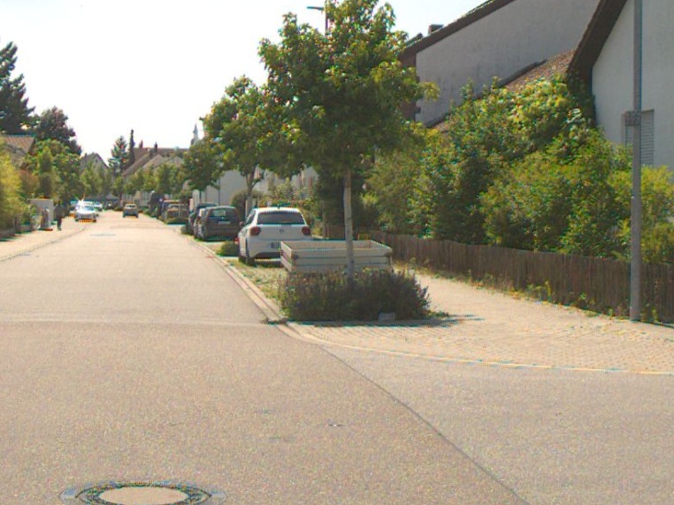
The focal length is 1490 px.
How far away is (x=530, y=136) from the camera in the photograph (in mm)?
32299

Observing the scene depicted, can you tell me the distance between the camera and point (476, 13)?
177 ft

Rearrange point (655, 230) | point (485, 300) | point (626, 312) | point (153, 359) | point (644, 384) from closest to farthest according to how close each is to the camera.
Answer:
point (644, 384) → point (153, 359) → point (626, 312) → point (655, 230) → point (485, 300)

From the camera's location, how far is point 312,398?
12.0m

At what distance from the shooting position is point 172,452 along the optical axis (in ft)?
30.5

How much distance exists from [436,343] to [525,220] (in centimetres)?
973

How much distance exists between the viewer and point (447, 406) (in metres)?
11.7

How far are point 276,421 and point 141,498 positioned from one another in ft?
9.72

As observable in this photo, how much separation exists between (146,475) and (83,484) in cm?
43

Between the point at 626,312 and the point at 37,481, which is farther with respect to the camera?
the point at 626,312

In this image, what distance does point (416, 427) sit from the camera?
420 inches

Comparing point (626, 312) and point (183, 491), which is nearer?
point (183, 491)

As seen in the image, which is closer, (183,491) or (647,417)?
(183,491)

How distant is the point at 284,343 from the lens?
18028 mm

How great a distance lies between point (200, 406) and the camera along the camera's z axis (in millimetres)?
11417

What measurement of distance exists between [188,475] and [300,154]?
13.5 meters

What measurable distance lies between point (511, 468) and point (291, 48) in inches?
523

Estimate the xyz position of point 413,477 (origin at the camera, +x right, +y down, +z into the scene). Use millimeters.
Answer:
(444, 1249, 8775)

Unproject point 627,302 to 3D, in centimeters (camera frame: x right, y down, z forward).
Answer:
(396, 64, 2056)

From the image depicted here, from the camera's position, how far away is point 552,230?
2594cm

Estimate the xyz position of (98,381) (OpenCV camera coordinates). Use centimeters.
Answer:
(-208, 108, 1298)

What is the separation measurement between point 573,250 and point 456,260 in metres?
6.32

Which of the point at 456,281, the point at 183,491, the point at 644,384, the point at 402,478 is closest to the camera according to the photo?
the point at 183,491
